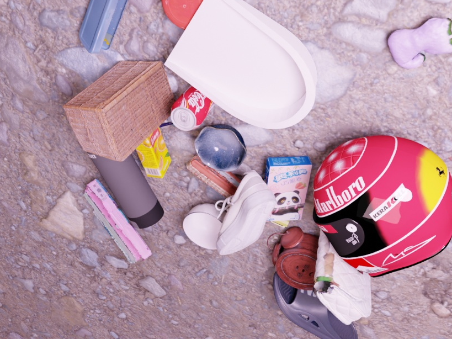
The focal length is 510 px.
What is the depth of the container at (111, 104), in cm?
98.1
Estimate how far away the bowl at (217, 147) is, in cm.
103.5
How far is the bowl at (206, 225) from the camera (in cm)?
117.3
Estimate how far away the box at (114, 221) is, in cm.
128.1
